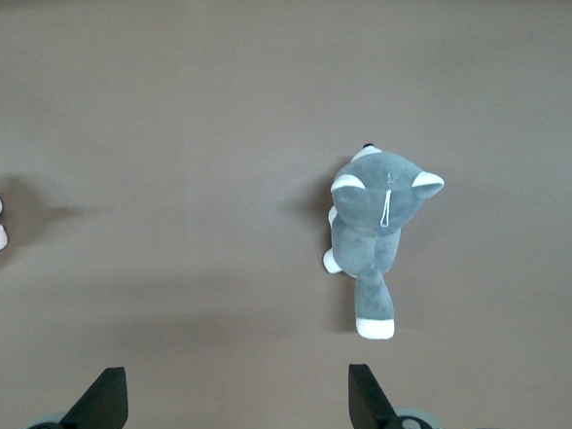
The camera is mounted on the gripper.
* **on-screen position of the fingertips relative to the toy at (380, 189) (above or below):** Below
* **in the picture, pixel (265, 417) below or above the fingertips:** Below
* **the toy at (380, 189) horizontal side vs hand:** Right
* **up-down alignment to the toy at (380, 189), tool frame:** 0.081 meters up
